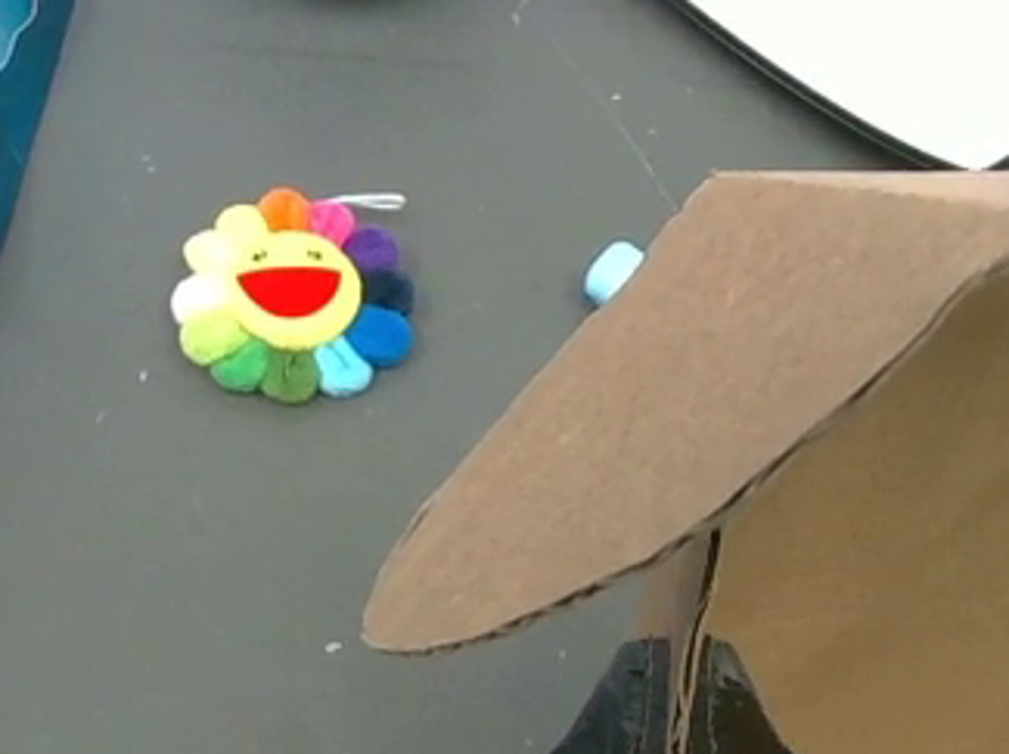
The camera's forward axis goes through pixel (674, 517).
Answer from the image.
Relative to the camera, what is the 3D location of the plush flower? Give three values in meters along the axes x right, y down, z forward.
[-0.116, -0.064, 0.365]
